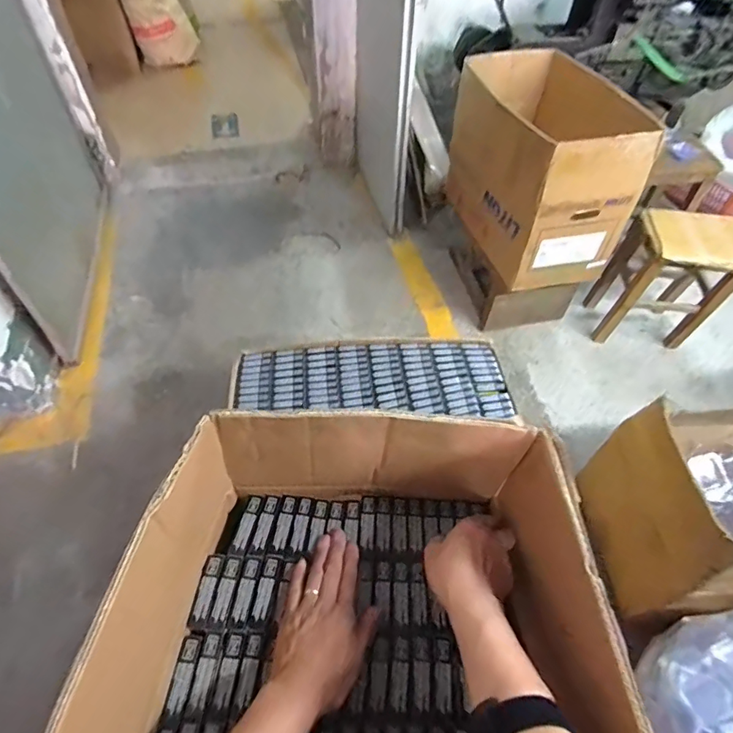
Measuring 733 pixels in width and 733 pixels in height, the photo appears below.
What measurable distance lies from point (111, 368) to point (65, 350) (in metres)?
0.148

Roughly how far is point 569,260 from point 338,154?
4.841 ft

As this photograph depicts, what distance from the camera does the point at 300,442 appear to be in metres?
0.484

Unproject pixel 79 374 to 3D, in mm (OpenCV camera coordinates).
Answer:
(-977, 28, 1620)

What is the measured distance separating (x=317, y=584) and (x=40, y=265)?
4.511 ft

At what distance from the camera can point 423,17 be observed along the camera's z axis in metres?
2.226

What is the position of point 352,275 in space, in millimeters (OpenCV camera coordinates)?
(-61, -383, 2001)

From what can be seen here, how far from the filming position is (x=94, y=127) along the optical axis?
2.123 meters

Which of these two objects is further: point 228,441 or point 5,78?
point 5,78

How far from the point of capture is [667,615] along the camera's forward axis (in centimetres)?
108.5

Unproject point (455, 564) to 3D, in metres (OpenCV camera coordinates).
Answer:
(0.082, 0.181, 0.436)

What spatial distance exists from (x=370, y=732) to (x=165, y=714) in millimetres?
192

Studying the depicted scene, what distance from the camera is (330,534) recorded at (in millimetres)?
544

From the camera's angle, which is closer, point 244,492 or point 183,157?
point 244,492

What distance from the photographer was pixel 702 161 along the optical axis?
5.837 ft

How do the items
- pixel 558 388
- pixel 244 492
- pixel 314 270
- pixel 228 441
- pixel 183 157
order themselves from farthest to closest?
pixel 183 157 > pixel 314 270 > pixel 558 388 > pixel 244 492 > pixel 228 441

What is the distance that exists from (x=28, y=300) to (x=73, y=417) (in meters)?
0.393

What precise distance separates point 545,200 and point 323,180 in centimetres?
151.6

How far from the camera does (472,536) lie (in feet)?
1.529

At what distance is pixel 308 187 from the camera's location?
2475 mm

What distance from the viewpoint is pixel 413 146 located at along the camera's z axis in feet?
6.554

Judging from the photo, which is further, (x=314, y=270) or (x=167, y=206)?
(x=167, y=206)

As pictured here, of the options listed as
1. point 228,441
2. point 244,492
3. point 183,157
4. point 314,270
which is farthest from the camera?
point 183,157
